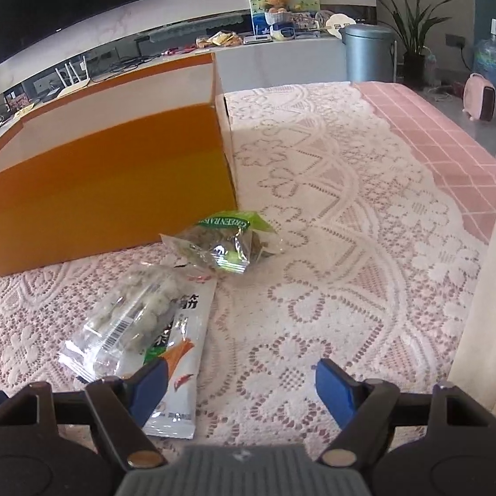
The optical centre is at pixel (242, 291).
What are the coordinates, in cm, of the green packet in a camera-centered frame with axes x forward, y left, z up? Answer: [21.1, 1.1, 2.9]
